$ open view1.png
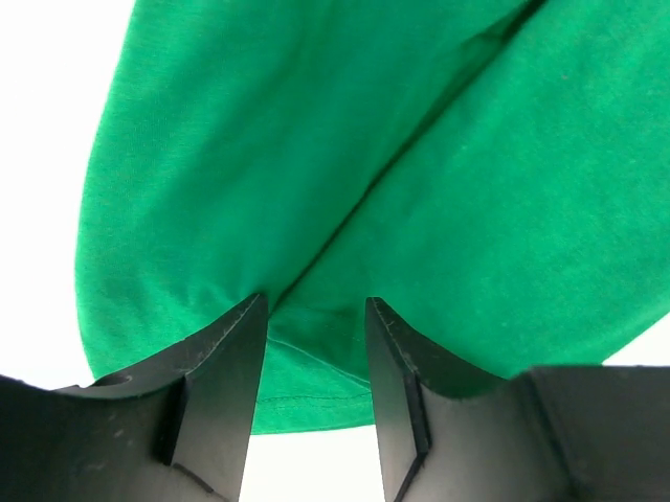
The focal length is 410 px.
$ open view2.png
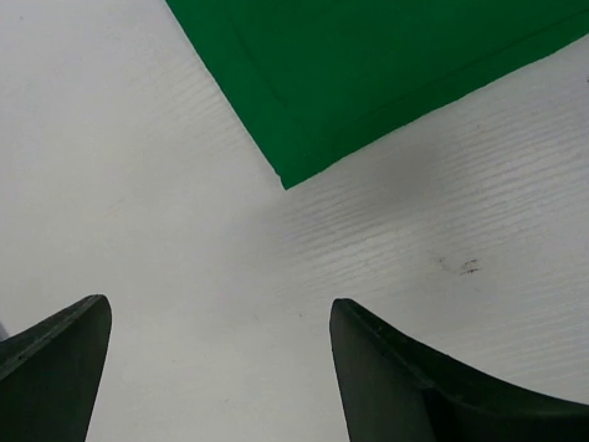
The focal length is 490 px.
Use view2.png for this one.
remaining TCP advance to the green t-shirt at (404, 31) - 10.3 centimeters
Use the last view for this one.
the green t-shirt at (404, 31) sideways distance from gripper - right 7.0 centimeters
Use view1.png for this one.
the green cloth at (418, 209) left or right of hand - right
